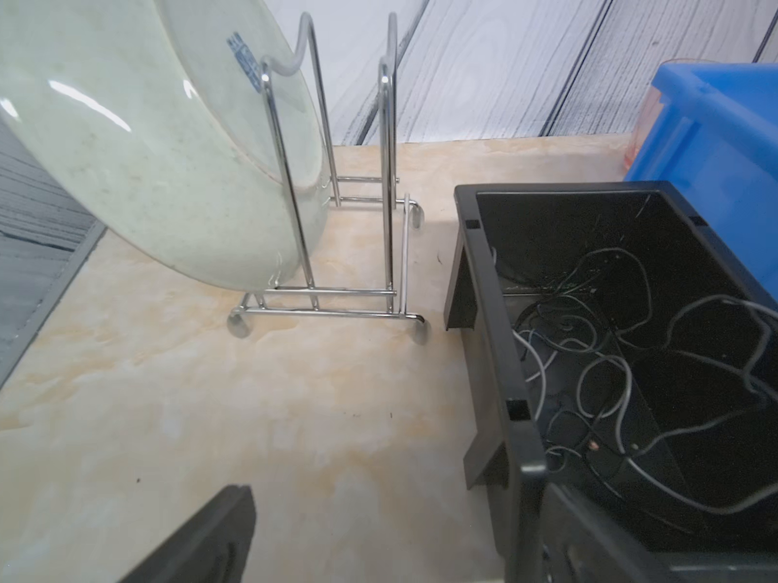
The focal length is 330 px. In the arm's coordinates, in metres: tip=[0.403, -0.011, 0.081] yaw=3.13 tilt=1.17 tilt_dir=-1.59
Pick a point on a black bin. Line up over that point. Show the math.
Black bin: at (550, 241)
Going straight down, the gripper lands at: (387, 532)
Gap right in the image ≈ 0.096 m
Gap up in the image ≈ 0.128 m
Image right, in the arm's axes = (cos(yaw), sin(yaw)) = (cos(3.13), sin(3.13)) = (-1.000, 0.012)
Image up, in the arm's axes = (-sin(yaw), cos(yaw)) = (-0.012, -1.000)
Move = gap right × image right + gap up × image up = 0.096 × (-1.000, 0.012) + 0.128 × (-0.012, -1.000) = (-0.098, -0.127) m
New position = tip + move = (0.403, -0.011) + (-0.098, -0.127) = (0.305, -0.138) m
Distance to move = √((-0.098)² + (-0.127)²) = 0.160 m
Lined up to begin with (within 0.02 m)? 0.160 ≥ 0.02, so no
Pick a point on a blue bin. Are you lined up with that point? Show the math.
Blue bin: at (744, 142)
Going straight down, the gripper lands at: (387, 532)
Gap right in the image ≈ 0.157 m
Gap up in the image ≈ 0.121 m
Image right, in the arm's axes = (cos(yaw), sin(yaw)) = (cos(3.13), sin(3.13)) = (-1.000, 0.012)
Image up, in the arm's axes = (-sin(yaw), cos(yaw)) = (-0.012, -1.000)
Move = gap right × image right + gap up × image up = 0.157 × (-1.000, 0.012) + 0.121 × (-0.012, -1.000) = (-0.158, -0.119) m
New position = tip + move = (0.403, -0.011) + (-0.158, -0.119) = (0.245, -0.130) m
Distance to move = √((-0.158)² + (-0.119)²) = 0.198 m
Lined up (within 0.02 m)? 0.198 ≥ 0.02, so no
